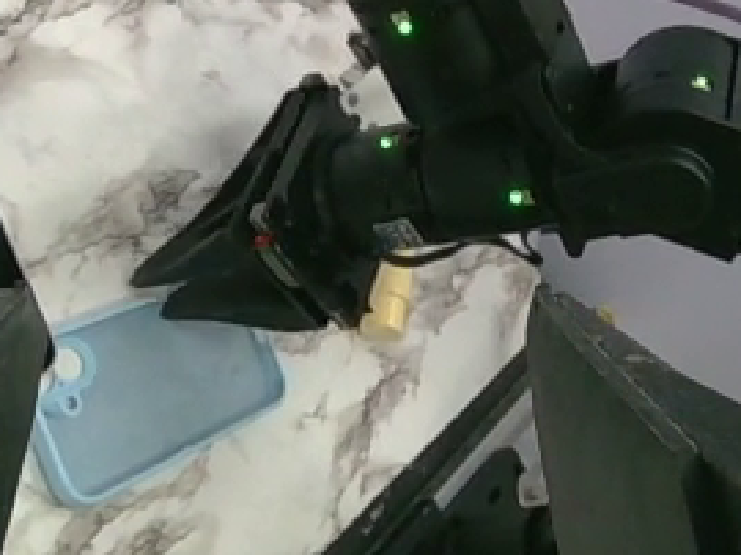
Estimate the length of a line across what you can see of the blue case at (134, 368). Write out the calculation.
True size ≈ 8.0 cm
Edge pixels: (104, 310), (181, 459)
Size in pixels = sqrt((181 - 104)^2 + (459 - 310)^2) = 168 px
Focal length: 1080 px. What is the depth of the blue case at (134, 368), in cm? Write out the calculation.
Distance = focal length * true size / size in pixels = 1080 * 8.0 / 168 = 51.4 cm
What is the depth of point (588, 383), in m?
0.120
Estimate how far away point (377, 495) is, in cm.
60.9
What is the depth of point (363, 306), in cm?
50.3
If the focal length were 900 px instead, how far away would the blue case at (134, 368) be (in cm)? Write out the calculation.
Distance = focal length * true size / size in pixels = 900 * 8.0 / 168 = 42.9 cm
